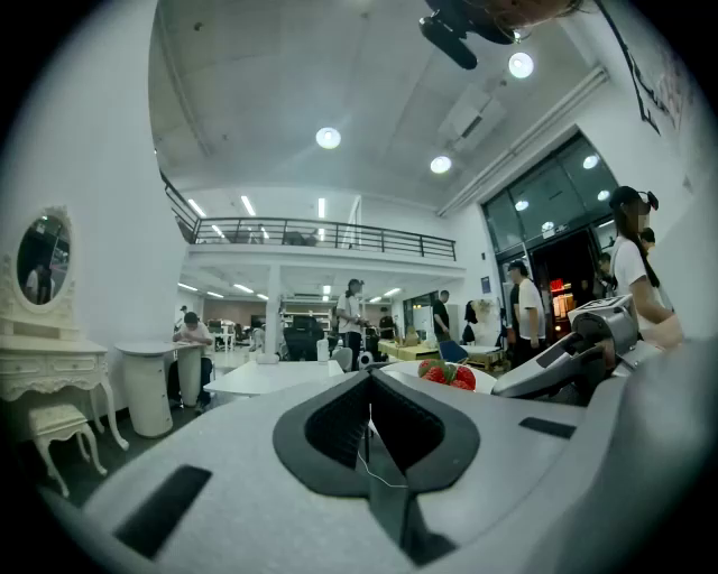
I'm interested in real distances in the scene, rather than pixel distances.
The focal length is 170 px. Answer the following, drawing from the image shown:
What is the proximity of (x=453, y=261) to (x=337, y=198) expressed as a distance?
15.671 feet

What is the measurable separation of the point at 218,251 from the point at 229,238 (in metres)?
0.59

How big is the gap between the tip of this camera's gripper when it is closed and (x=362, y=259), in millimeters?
4273

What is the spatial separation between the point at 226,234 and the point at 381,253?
172.40 inches

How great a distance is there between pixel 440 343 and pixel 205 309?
351.32 inches

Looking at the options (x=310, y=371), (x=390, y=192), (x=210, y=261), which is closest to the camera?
(x=310, y=371)

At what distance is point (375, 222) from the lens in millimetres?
5013

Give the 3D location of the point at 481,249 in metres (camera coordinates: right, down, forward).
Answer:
(3.599, -1.163, 4.469)

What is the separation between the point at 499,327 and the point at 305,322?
14.885 feet

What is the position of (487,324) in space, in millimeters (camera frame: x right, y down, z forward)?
(3414, 1015, 3998)

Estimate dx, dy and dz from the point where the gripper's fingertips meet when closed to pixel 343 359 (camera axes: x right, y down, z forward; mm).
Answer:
(-223, 756, 1710)

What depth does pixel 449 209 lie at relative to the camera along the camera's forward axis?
5.38 meters

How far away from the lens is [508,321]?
3.61m

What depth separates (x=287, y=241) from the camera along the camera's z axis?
419.0 cm

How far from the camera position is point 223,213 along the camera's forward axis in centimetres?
586.5

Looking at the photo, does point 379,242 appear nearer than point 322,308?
Yes

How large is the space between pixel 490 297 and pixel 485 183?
11.258ft

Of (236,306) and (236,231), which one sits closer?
(236,231)

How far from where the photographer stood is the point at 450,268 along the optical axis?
5.01 metres

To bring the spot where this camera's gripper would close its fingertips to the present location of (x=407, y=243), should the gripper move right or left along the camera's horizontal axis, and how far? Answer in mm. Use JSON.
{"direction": "right", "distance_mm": 1373}

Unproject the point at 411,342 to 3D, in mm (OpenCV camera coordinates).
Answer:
(649, 741, 2180)

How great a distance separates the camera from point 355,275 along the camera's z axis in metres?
4.81

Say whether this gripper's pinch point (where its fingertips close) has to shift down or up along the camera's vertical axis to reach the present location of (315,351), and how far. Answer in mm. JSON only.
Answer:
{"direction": "down", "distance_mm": 741}

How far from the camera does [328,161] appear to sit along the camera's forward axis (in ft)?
14.30

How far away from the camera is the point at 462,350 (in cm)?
178.3

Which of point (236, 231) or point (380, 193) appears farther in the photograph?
point (380, 193)

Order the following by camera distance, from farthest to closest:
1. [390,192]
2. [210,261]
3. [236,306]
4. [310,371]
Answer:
[236,306]
[390,192]
[210,261]
[310,371]
